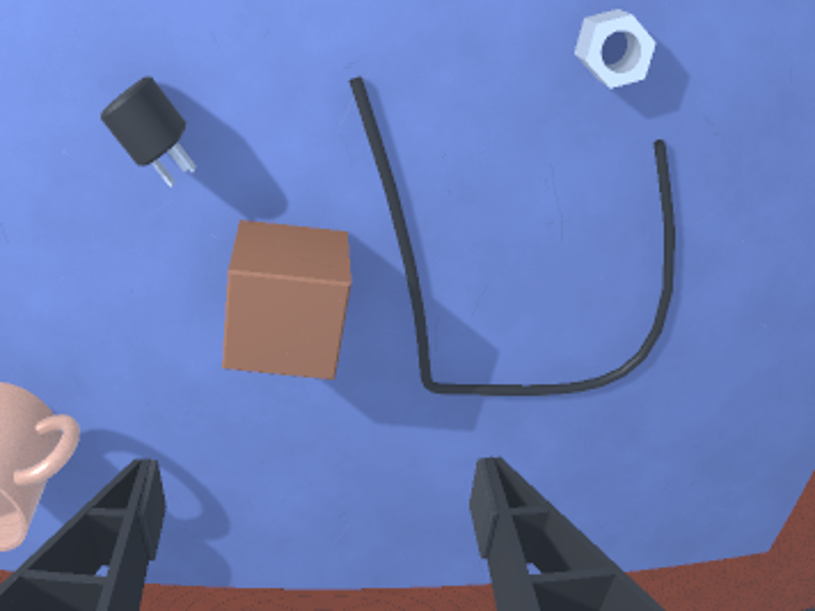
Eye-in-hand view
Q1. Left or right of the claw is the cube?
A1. left

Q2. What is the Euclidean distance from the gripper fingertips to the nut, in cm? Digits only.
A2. 27.2

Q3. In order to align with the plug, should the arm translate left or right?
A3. left

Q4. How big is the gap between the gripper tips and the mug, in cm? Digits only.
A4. 30.0

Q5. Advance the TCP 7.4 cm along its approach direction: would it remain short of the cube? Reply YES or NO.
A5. YES.

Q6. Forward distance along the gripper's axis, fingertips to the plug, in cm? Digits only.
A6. 19.4

